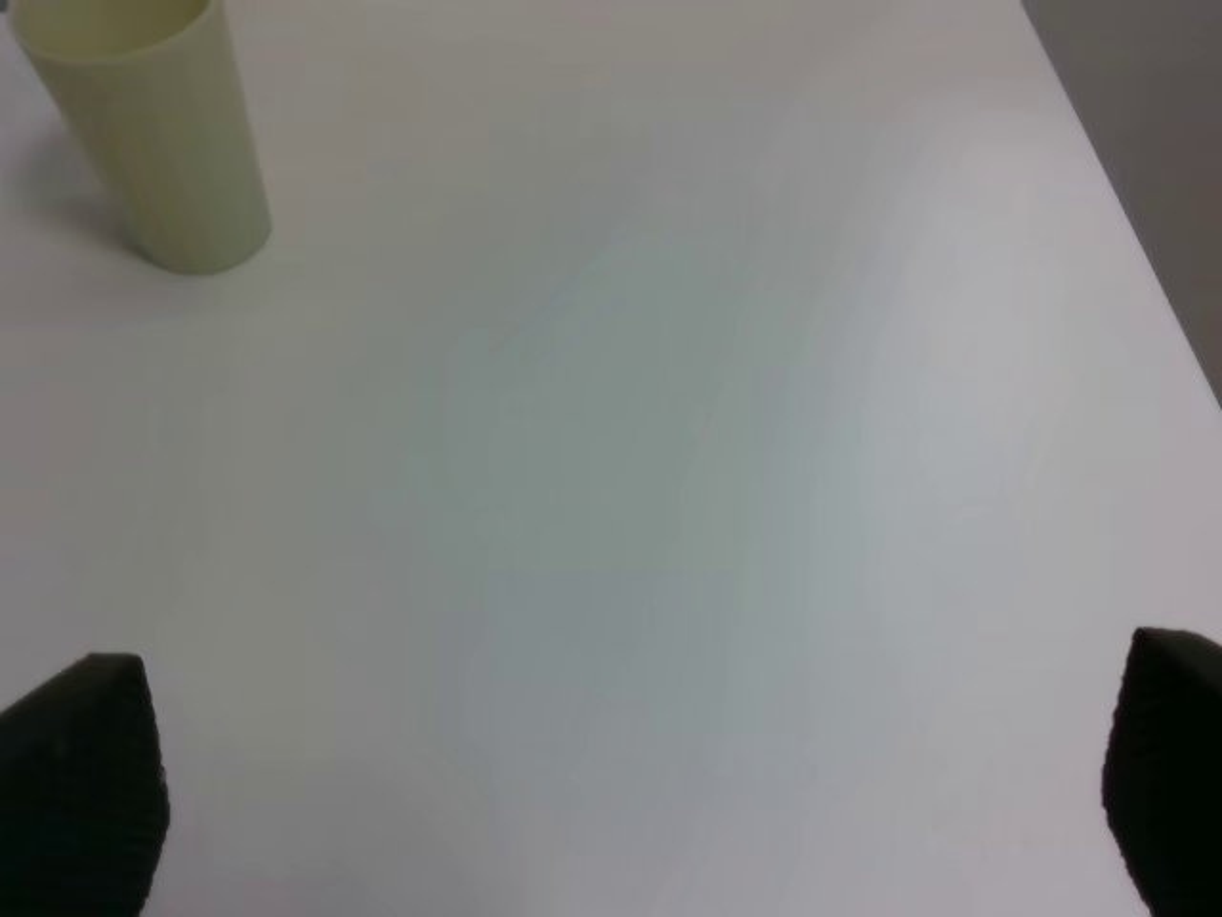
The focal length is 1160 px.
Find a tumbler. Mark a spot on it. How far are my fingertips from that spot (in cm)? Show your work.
Where the fingertips would meet: pixel (638, 749), depth ≈ 12.0 cm
Tumbler: pixel (153, 136), depth ≈ 35.8 cm
Forward = object depth − fingertip depth = 35.8 − 12.0 = 23.8 cm
Right of the fingertips ≈ -14.3 cm
Down from the fingertips ≈ -12.8 cm
Distance = √(forward² + right² + down²) = √(23.8² + (-14.3)² + (-12.8)²) = 30.6 cm
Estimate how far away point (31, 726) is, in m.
0.097
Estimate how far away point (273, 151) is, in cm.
47.1
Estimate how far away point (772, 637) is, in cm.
35.1
